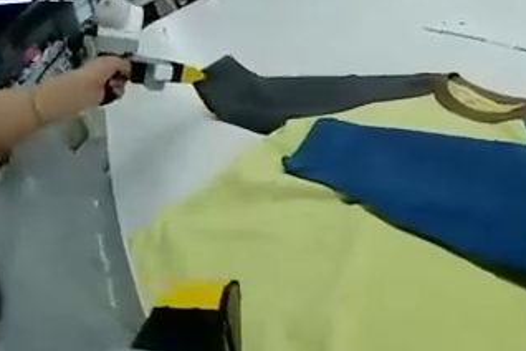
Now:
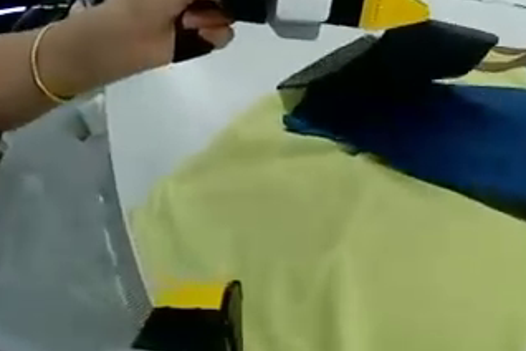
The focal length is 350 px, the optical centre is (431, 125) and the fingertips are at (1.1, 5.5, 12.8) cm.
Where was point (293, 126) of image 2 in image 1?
[292, 169]
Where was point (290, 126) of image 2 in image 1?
[289, 168]
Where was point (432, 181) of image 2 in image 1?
[422, 235]
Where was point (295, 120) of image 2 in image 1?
[294, 162]
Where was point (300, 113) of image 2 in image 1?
[299, 156]
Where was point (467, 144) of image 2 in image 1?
[458, 200]
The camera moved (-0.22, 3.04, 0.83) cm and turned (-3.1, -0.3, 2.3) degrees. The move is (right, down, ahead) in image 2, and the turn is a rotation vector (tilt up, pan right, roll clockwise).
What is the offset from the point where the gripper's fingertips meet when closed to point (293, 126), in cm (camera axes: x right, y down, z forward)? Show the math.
Same point in image 1: (292, 169)
Lens distortion: too large to triangulate
Depth by eye ≈ 32.7 cm
Right of the camera ≈ -13.7 cm
Down from the camera ≈ 0.1 cm
Offset = (right, down, depth) - fingertips = (-13.7, 0.1, 32.7) - (1.1, 5.5, 12.8) = (-14.8, -5.4, 19.9) cm
Between the fingers? no
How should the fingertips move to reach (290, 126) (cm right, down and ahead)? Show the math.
Same point in image 1: (289, 168)
Lens distortion: too large to triangulate
Depth by eye ≈ 32.8 cm
Right of the camera ≈ -14.1 cm
Down from the camera ≈ 0.1 cm
Offset = (right, down, depth) - fingertips = (-14.1, 0.1, 32.8) - (1.1, 5.5, 12.8) = (-15.2, -5.4, 20.0) cm
Between the fingers? no
